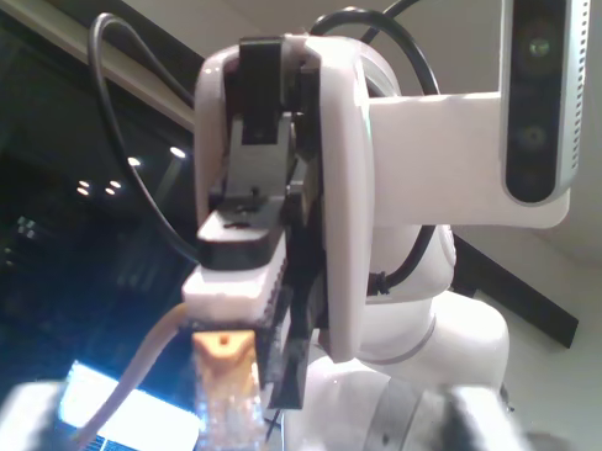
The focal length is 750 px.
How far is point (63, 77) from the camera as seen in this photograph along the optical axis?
3.253 metres

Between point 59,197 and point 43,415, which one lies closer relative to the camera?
point 43,415

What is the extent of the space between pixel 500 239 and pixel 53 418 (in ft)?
11.287

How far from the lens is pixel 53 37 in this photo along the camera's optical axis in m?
2.689

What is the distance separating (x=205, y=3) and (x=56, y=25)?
54.1 cm

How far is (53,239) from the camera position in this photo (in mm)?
3259

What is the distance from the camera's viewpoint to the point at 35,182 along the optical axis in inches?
126.31

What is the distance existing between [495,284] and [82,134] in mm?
1973

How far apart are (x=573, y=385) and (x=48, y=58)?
2.623 metres

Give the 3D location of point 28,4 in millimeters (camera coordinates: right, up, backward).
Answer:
(-961, 782, -2633)

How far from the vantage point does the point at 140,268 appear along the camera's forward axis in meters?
3.452

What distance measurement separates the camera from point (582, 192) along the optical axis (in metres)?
3.117

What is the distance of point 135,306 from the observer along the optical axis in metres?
3.413

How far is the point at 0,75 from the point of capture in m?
2.932

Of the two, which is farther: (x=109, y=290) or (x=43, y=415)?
(x=109, y=290)

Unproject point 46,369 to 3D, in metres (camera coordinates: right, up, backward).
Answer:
(-1.079, -0.608, -3.182)

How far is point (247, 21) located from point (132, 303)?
138.7 cm

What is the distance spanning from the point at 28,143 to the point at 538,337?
8.035 feet

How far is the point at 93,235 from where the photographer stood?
131.95 inches

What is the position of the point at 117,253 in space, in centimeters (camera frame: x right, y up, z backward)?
(-83.4, -12.6, -340.5)
